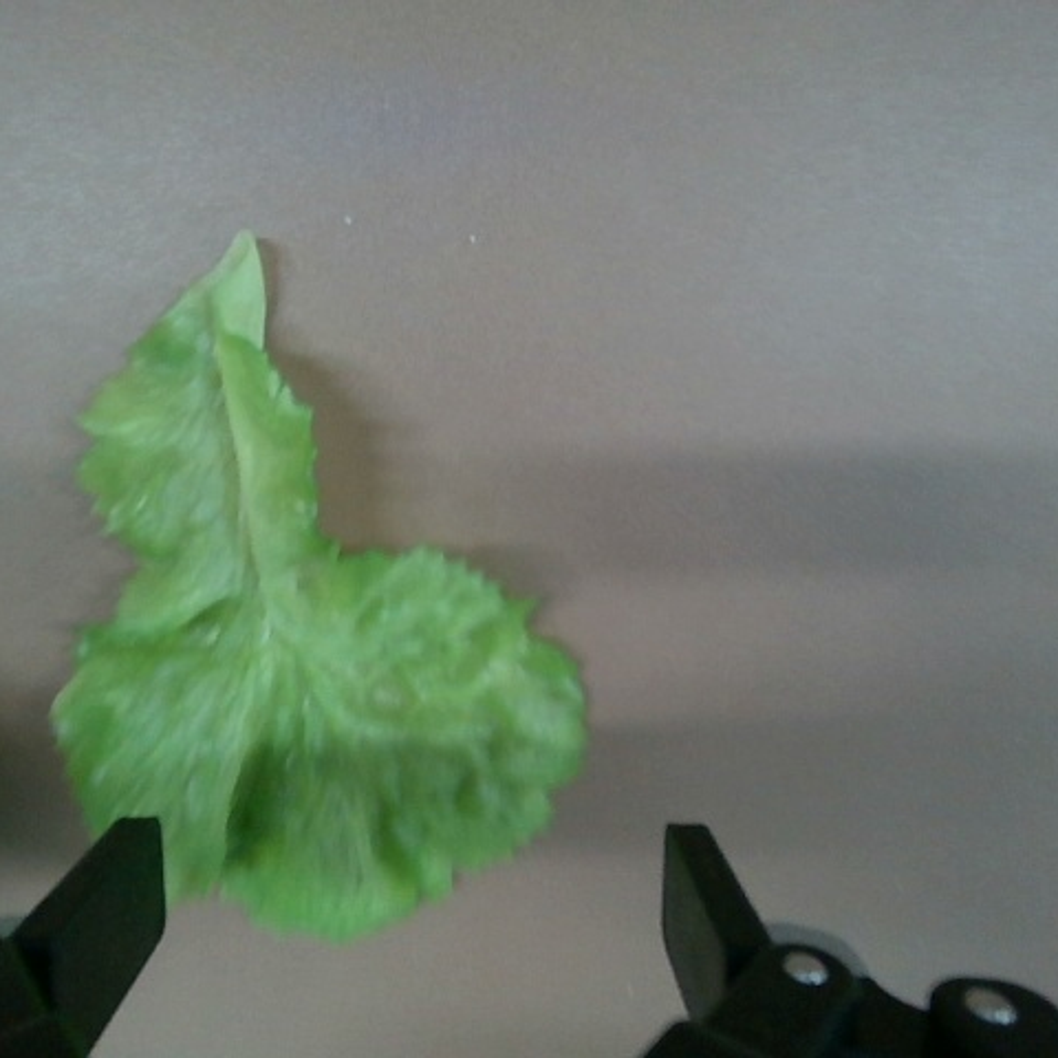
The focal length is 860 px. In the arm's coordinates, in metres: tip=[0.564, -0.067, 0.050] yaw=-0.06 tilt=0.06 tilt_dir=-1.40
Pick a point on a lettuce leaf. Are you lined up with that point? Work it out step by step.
Lettuce leaf: at (347, 728)
Spot straight below the gripper: (428, 742)
Error right in the image: about -0.019 m
Error up in the image: about 0.005 m
Image right, in the arm's axes = (cos(yaw), sin(yaw)) = (cos(-0.06), sin(-0.06)) = (0.998, -0.060)
Image up, in the arm's axes = (-sin(yaw), cos(yaw)) = (0.060, 0.998)
Move = error right * image right + error up * image up = -0.019 * (0.998, -0.060) + 0.005 * (0.060, 0.998) = (-0.019, 0.006) m
New position = tip + move = (0.564, -0.067) + (-0.019, 0.006) = (0.545, -0.061) m
Distance to move = sqrt((-0.019)^2 + 0.006^2) = 0.01992 m
Lined up (within 0.02 m)? 0.01992 < 0.02, so yes
